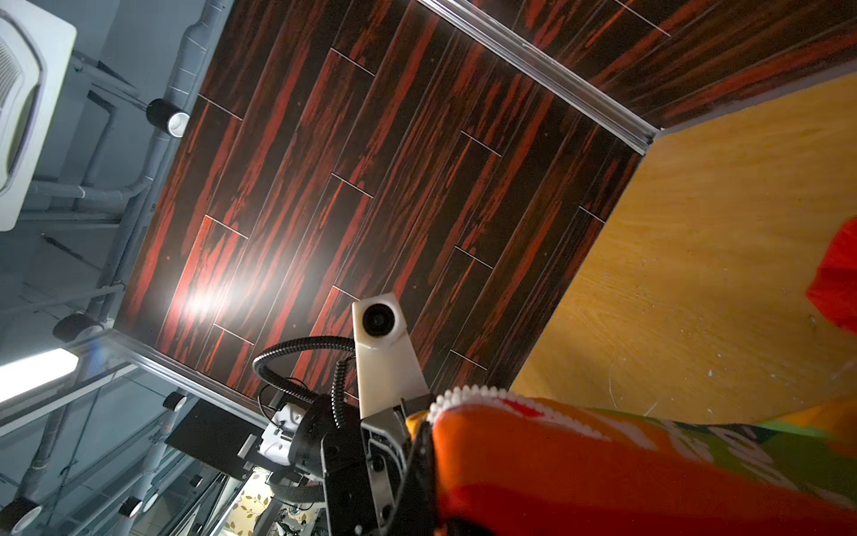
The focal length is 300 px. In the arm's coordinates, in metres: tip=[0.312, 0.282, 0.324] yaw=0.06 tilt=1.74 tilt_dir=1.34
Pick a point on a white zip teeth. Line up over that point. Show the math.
White zip teeth: at (465, 395)
Spot straight below the gripper: below the image
Gap right in the image ≈ 0.013 m
Gap up in the image ≈ 0.005 m
Image right, in the arm's axes = (cos(yaw), sin(yaw)) = (cos(0.06), sin(0.06)) = (0.998, 0.060)
Image up, in the arm's axes = (-sin(yaw), cos(yaw)) = (-0.060, 0.998)
Move = gap right · image right + gap up · image up = 0.013 · (0.998, 0.060) + 0.005 · (-0.060, 0.998) = (0.013, 0.006) m
Target = tip + move = (0.312, 0.282) + (0.013, 0.006) = (0.325, 0.288) m
Distance to move = √(0.013² + 0.006²) = 0.014 m
Lined up already (within 0.02 m)? 0.014 < 0.02, so yes
